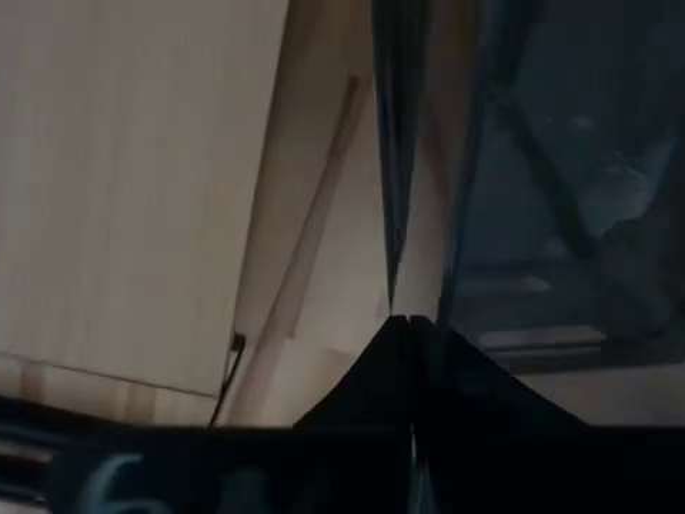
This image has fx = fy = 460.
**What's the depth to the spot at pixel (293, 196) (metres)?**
I'd say 0.25 m.

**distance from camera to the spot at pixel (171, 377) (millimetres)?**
Roughly 246 mm from the viewpoint.

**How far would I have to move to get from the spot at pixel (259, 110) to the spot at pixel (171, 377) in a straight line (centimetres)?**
Straight line: 14 cm.

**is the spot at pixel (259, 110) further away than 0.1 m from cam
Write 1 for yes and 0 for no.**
1

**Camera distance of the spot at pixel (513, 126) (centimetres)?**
Its depth is about 19 cm.

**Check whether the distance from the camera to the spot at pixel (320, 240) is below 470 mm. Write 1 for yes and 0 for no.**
1

